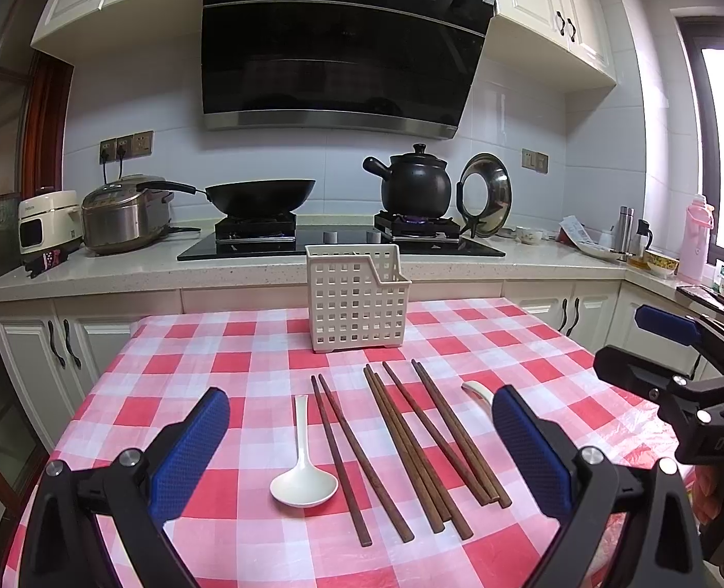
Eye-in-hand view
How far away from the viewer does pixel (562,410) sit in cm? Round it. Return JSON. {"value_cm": 33}
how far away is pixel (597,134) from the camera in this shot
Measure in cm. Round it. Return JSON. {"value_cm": 105}
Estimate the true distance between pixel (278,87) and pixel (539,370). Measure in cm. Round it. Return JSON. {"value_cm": 103}
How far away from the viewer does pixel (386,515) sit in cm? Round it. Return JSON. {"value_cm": 21}
